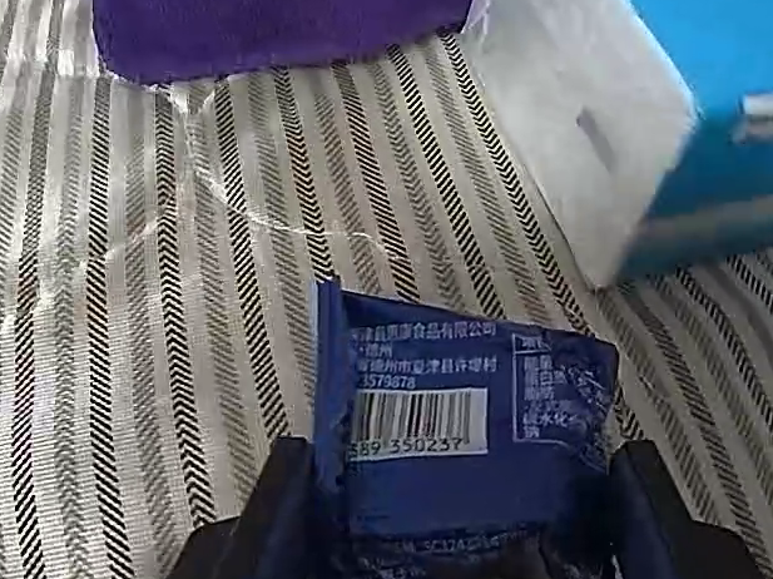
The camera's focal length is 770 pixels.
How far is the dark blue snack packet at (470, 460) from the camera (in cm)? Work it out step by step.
Actual size ≈ 4.3 cm
Edges: (316, 457), (606, 464)
Apparent size = √((606 − 316)² + (464 − 457)²) = 290 px
Depth = focal length × actual size ÷ apparent size = 770 × 4.3 ÷ 290 = 11.4 cm
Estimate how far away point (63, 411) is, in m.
0.128
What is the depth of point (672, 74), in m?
0.125
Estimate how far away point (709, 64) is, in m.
0.126
